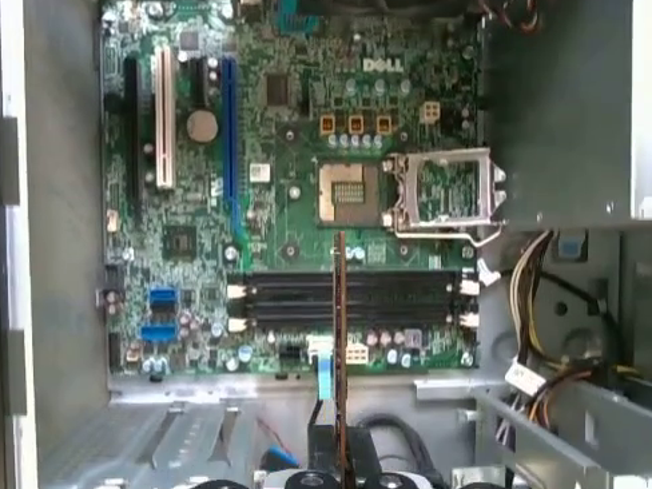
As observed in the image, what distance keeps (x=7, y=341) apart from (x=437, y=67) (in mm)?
299

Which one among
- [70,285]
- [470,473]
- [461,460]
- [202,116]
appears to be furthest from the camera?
[461,460]

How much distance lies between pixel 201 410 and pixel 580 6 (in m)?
0.300

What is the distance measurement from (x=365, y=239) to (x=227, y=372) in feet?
0.415

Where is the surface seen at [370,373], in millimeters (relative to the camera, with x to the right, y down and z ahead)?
(31, 89, 362)

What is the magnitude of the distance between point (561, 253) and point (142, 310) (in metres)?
0.289

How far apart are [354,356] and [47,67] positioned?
0.239 meters

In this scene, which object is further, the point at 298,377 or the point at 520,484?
the point at 298,377

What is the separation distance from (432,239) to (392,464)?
161 mm

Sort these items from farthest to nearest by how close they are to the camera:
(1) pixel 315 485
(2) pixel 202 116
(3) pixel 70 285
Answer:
1. (2) pixel 202 116
2. (3) pixel 70 285
3. (1) pixel 315 485

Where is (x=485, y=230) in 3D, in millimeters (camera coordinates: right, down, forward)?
(110, -9, 373)

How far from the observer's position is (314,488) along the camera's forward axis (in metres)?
0.111

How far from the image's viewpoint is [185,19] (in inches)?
13.59

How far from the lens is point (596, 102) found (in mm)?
244

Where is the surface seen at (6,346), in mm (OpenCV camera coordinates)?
(-118, 37, 186)

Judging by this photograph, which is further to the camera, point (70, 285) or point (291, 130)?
point (291, 130)

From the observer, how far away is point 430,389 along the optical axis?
359 millimetres

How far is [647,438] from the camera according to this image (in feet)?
0.848

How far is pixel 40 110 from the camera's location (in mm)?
257

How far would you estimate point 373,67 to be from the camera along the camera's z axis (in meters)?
0.356

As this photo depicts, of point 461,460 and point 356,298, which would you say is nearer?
point 356,298

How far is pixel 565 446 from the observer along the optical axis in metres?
0.245

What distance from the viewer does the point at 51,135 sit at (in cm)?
26.9
